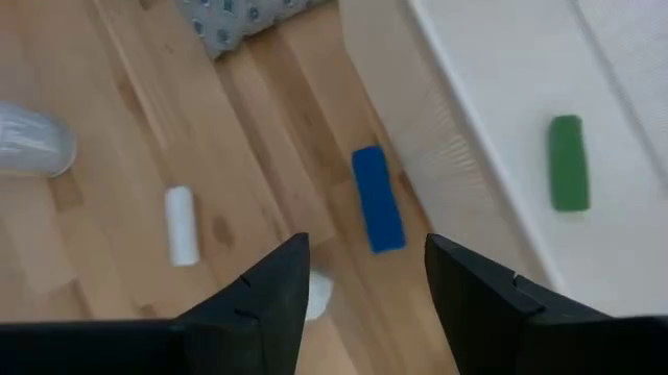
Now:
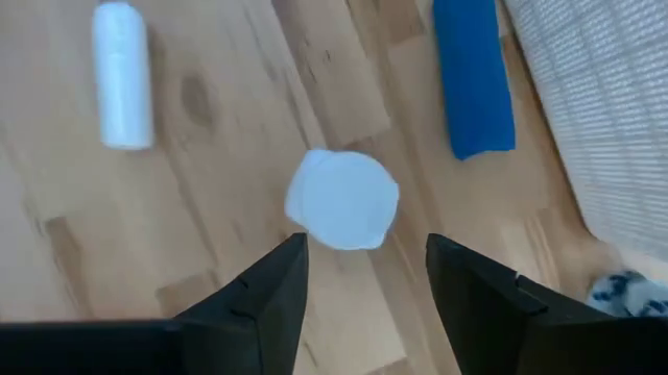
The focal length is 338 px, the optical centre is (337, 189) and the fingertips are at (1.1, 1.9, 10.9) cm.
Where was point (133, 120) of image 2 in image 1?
[187, 249]
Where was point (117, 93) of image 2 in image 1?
[179, 236]
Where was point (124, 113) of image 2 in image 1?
[184, 247]
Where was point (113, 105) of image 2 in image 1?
[177, 243]
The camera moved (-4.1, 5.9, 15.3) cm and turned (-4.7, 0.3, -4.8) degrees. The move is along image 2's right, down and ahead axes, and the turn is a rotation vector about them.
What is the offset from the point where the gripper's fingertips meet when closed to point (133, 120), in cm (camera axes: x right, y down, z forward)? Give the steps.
Same point in image 1: (187, 249)
Lens distortion: small
With the camera's turn undone = (187, 249) rotated by (4.7, -0.3, 4.8) degrees = (183, 208)
Disparity in y = 208 - 120 = 88 px
Pixels from centre = 208 - 189 = 19 px
Depth = (focal length * move down - pixels from centre * move ahead) / disparity = (338 * 5.9 - 19 * 15.3) / 88 = (1994.2 - 290.7) / 88 = 1703.5 / 88 = 19.4 cm
Right of the camera: about -11.9 cm
Down from the camera: about -4.0 cm
Offset = (right, down, depth) - fingertips = (-11.9, -4.0, 19.4) - (1.1, 1.9, 10.9) = (-13.0, -5.9, 8.5) cm
Would closing now pinch that exact spot? no
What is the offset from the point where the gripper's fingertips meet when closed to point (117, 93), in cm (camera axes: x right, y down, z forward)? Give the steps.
Same point in image 1: (179, 236)
Lens distortion: small
With the camera's turn undone = (179, 236) rotated by (4.7, -0.3, 4.8) degrees = (176, 195)
Disparity in y = 195 - 93 = 102 px
Pixels from centre = 195 - 189 = 6 px
Depth = (focal length * move down - pixels from centre * move ahead) / disparity = (338 * 5.9 - 6 * 15.3) / 102 = (1994.2 - 91.8) / 102 = 1902.4 / 102 = 18.7 cm
Right of the camera: about -12.4 cm
Down from the camera: about -5.4 cm
Offset = (right, down, depth) - fingertips = (-12.4, -5.4, 18.7) - (1.1, 1.9, 10.9) = (-13.5, -7.3, 7.8) cm
Would closing now pinch that exact spot? no
